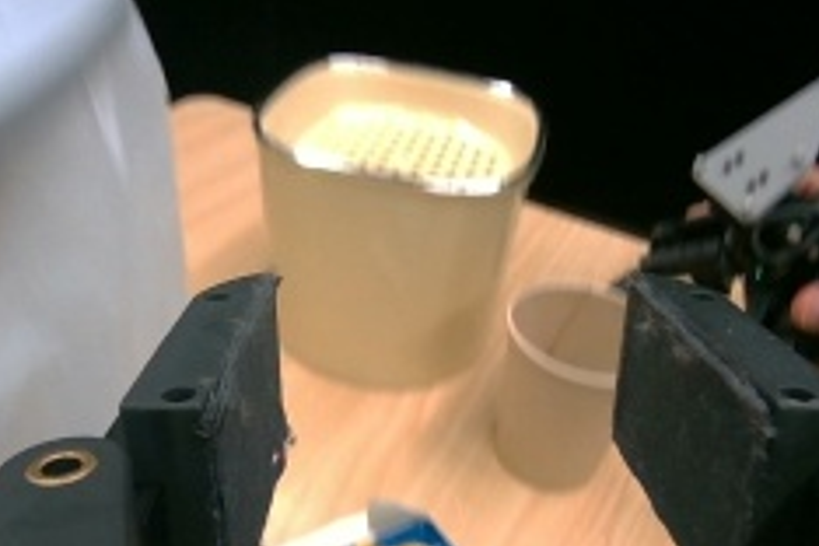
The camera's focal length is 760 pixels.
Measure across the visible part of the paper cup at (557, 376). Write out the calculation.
True span ≈ 9.9 cm
Edges: (546, 488), (567, 286)
Span in the image = √((567 − 546)² + (488 − 286)²) = 203 px
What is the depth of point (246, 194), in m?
0.578
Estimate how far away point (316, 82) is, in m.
0.424
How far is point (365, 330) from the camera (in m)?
0.395
